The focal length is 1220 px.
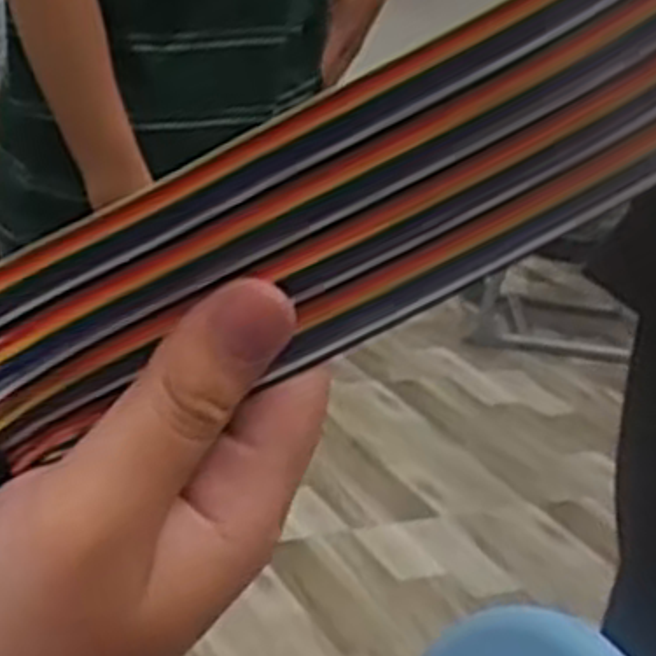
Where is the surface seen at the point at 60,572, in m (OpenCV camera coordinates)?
(-0.051, 0.047, 0.231)

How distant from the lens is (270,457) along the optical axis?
10.03 inches

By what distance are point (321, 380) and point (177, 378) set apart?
0.04m

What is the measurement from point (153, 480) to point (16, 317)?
4.1 cm

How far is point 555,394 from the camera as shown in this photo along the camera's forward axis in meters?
2.82

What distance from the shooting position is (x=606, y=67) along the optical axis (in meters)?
0.25

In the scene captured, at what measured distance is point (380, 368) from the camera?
106.89 inches

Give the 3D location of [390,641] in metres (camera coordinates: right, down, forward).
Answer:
(0.093, 0.467, 1.821)

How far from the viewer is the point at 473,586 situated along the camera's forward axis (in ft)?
6.81

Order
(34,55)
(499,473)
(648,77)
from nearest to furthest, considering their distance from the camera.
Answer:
(648,77) → (34,55) → (499,473)

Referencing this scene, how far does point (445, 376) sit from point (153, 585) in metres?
2.51

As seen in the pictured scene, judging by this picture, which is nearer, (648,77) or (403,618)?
(648,77)

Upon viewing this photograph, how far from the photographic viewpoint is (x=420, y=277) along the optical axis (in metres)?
0.26

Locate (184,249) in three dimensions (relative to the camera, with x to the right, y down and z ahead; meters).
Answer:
(-0.028, -0.015, 0.238)

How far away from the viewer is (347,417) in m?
2.54

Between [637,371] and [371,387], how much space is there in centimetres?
128.2

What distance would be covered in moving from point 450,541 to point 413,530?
0.07 metres

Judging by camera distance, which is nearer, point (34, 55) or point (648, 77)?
point (648, 77)

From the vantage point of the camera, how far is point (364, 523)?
7.070 ft

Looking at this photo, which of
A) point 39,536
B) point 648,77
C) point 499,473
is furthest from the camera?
point 499,473

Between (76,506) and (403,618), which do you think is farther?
(403,618)

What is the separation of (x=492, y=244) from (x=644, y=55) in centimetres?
4.9

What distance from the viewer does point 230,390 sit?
24.1 centimetres
